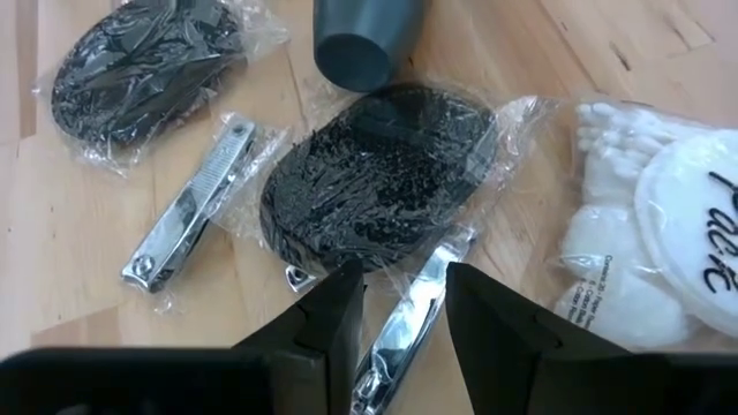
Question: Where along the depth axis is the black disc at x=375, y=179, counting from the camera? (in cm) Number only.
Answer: 12.8

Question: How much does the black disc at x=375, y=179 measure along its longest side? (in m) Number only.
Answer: 0.092

